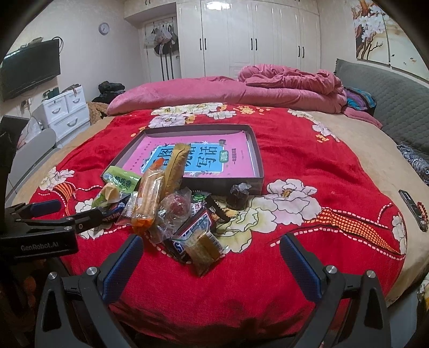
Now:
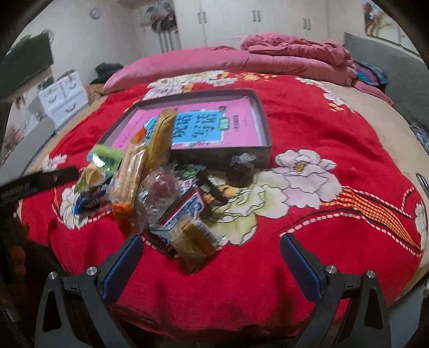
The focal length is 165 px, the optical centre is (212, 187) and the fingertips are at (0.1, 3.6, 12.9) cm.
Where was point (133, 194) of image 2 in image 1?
[154, 211]
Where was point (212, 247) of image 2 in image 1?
[218, 253]
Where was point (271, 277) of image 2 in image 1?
[266, 279]
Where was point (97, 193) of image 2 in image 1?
[115, 209]
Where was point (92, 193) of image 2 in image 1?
[109, 209]
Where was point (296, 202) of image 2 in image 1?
[282, 221]
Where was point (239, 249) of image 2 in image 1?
[239, 256]
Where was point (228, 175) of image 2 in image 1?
[228, 200]
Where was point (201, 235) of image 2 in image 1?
[211, 243]
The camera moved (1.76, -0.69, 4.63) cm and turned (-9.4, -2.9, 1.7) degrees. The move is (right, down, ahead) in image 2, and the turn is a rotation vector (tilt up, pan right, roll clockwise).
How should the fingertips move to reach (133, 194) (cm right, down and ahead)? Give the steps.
Match in image 1: (154, 211)
Lens distortion: too large to triangulate
Depth ≈ 14.8 cm
Right of the camera ≈ -7.7 cm
Down from the camera ≈ 0.7 cm
Offset = (right, down, depth) - fingertips = (-7.7, 0.7, 14.8) - (0.1, 3.6, 12.9) = (-7.8, -2.9, 1.9) cm
Between the fingers? no
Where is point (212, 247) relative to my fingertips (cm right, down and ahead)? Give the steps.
Match in image 1: (218, 253)
Lens distortion: too large to triangulate
Depth ≈ 13.6 cm
Right of the camera ≈ 0.0 cm
Down from the camera ≈ 5.2 cm
Offset = (right, down, depth) - fingertips = (0.0, 5.2, 13.6) - (0.1, 3.6, 12.9) = (-0.1, 1.6, 0.7) cm
Between the fingers? maybe
